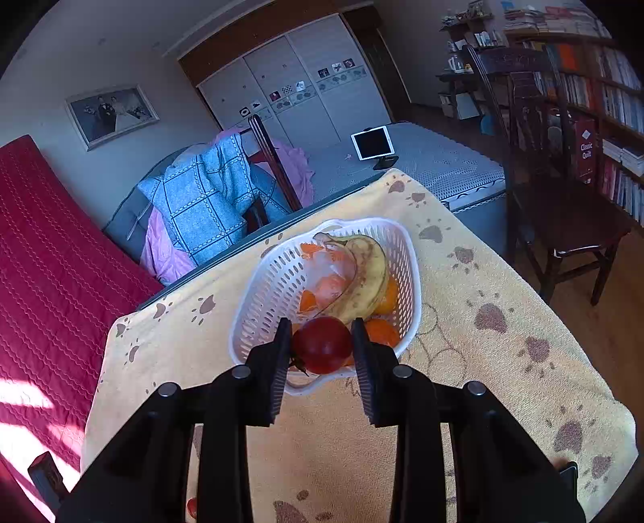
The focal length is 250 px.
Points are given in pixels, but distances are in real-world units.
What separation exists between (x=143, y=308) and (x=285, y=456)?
52.4 cm

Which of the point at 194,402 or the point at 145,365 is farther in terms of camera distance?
the point at 145,365

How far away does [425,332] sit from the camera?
21.2 centimetres

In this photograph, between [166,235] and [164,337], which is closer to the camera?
[164,337]

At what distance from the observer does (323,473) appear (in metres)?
0.152

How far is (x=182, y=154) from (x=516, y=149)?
118.50 inches

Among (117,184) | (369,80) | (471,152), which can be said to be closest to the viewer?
(471,152)

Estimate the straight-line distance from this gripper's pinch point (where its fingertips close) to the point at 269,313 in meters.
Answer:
0.143

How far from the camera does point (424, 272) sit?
0.252 metres

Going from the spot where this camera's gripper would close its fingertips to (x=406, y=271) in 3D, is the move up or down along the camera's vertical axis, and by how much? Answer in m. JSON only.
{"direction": "up", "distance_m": 0.030}

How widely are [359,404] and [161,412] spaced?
177 millimetres

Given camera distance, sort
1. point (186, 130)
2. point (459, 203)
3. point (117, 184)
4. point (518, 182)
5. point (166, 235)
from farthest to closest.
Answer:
point (186, 130) > point (117, 184) > point (166, 235) > point (459, 203) > point (518, 182)

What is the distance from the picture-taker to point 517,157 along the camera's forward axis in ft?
4.656

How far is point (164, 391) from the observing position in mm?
63

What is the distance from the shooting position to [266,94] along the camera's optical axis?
114.99 inches

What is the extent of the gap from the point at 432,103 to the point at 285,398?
4378mm

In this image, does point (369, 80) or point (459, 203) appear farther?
point (369, 80)

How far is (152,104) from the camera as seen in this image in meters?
1.844

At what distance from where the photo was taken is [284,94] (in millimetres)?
2929

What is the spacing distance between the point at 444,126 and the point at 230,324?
339.1 centimetres

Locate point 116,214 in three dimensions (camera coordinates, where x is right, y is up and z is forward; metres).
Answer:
(-1.265, 0.310, 1.142)

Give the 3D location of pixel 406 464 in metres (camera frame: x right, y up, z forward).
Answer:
(0.021, -0.047, 0.042)

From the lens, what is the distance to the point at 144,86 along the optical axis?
5.605 feet

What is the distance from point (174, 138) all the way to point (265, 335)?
2857 mm

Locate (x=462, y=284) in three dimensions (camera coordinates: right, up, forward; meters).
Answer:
(0.143, -0.020, 0.217)

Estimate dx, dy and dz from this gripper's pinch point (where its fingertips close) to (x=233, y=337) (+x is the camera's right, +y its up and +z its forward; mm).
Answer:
(-78, -30, 78)

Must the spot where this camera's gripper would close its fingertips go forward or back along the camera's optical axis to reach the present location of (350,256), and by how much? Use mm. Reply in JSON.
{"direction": "forward", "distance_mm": 108}
